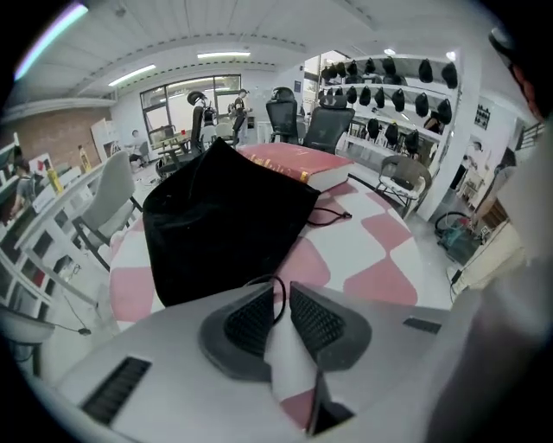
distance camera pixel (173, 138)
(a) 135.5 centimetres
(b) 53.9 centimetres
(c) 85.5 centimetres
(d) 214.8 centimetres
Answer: a
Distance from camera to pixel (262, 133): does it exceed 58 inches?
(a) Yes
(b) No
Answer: a
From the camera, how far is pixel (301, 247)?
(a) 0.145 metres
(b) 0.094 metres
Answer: a
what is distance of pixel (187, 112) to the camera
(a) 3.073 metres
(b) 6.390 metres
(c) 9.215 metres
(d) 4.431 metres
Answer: a
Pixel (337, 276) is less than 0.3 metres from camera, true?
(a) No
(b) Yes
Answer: b
